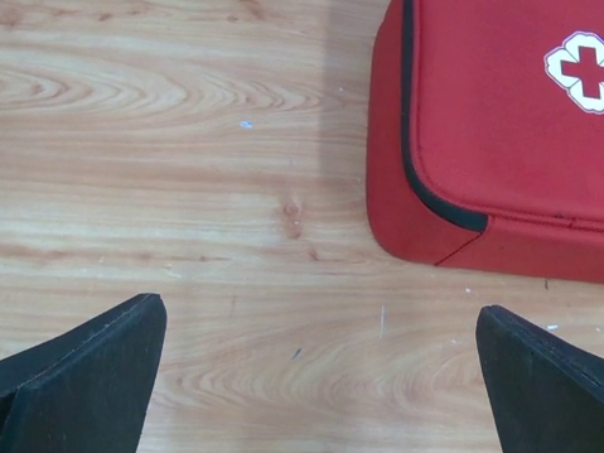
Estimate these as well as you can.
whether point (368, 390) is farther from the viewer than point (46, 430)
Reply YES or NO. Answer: YES
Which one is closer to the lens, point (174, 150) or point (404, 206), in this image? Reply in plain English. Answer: Point (404, 206) is closer to the camera.
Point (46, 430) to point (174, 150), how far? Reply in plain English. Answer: ~32.1 cm
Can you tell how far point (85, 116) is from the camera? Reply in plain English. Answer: The depth is 39.1 cm.
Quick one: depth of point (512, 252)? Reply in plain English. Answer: The depth is 34.7 cm.
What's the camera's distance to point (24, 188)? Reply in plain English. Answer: About 36.8 cm.
